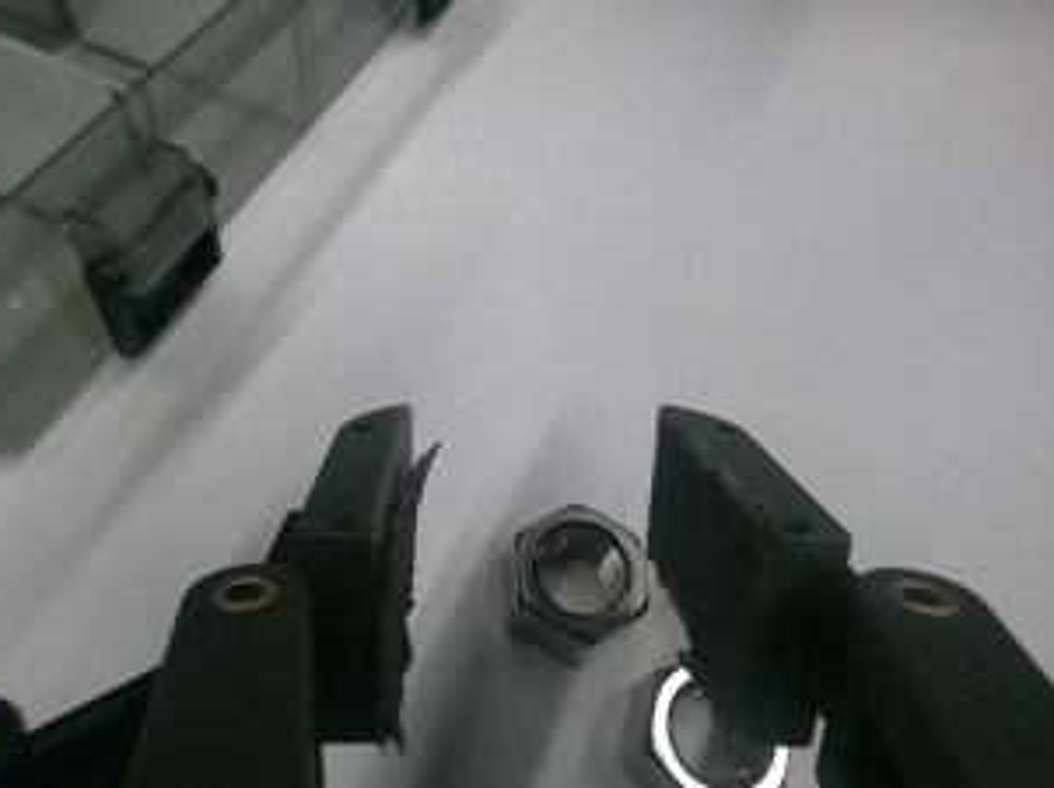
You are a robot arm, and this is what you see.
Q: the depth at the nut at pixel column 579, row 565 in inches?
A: 5 inches
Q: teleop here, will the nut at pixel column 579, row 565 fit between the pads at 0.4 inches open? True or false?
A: False
